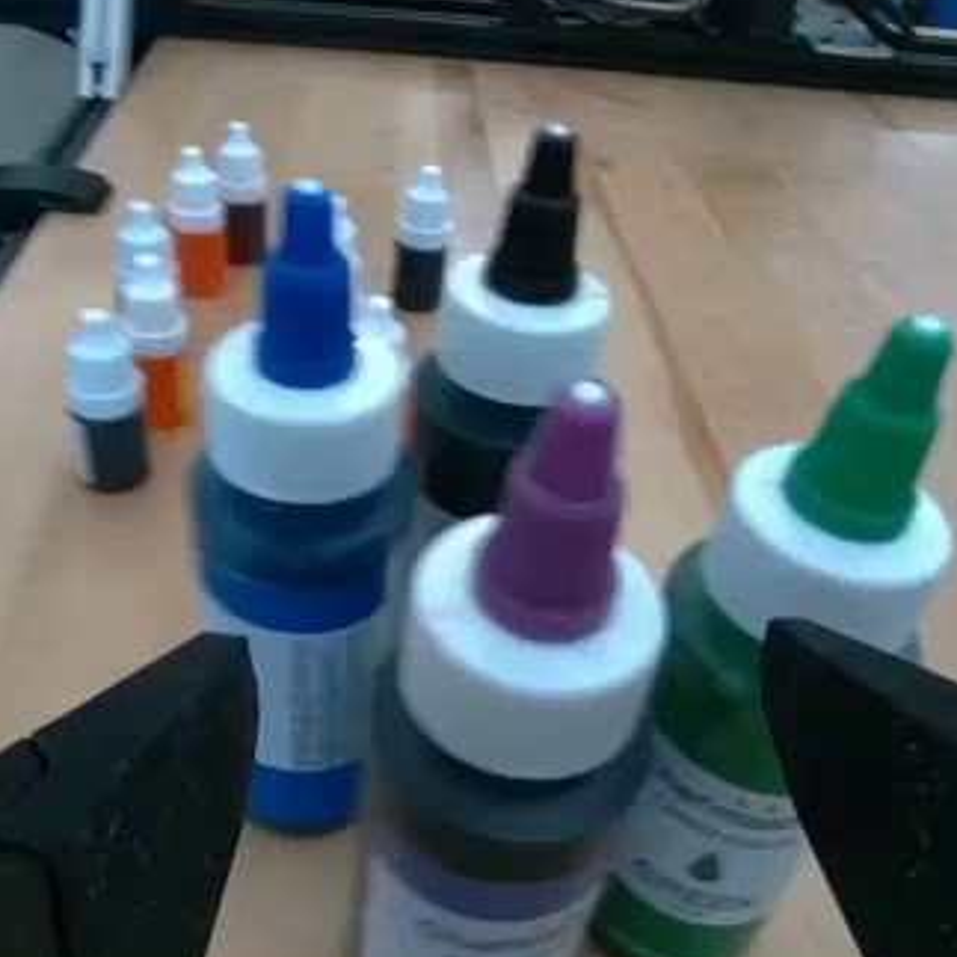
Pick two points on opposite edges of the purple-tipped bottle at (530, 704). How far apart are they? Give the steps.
Physical span ≈ 3.1 cm
Endpoints: (382, 684), (640, 720)
Span in pixels = √((640 - 382)² + (720 - 684)²) = 260 px
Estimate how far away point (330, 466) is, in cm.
12.9
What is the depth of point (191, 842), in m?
0.084
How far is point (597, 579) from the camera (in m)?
0.097
